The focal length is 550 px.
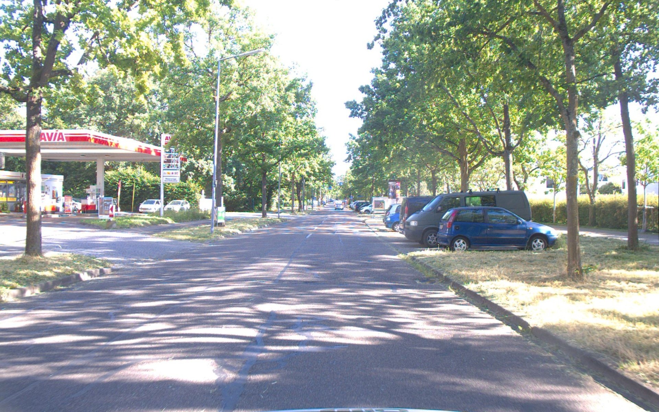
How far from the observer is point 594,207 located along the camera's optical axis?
35127 millimetres

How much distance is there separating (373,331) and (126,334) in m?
3.03

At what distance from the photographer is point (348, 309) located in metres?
8.15

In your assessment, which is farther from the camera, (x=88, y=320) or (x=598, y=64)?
(x=598, y=64)

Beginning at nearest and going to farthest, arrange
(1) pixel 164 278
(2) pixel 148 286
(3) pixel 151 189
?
(2) pixel 148 286 < (1) pixel 164 278 < (3) pixel 151 189

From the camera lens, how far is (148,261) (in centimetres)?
1692

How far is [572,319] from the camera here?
7031mm

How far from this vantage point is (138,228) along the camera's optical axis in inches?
1299

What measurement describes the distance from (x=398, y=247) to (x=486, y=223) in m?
3.80

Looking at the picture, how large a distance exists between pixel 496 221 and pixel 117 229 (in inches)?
835

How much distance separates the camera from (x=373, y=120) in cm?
4256

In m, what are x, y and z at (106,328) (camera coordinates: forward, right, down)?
(7.18, -2.96, 1.55)

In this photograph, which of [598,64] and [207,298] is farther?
[598,64]

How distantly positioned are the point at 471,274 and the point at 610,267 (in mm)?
3776

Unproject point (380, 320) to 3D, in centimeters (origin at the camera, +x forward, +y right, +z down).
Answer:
(746, 62, 151)

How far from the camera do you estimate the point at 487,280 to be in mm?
10753

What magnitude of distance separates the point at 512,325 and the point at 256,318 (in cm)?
345

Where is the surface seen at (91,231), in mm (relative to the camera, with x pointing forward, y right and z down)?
(28219, -12422, 1420)

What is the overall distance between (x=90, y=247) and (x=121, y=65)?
7145 millimetres

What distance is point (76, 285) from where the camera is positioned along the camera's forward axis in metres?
12.2

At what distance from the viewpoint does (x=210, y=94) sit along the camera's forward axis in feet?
97.8

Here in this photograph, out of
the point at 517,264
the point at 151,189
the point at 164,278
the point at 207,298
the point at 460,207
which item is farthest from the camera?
the point at 151,189

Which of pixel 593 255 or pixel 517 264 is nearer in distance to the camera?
pixel 517 264
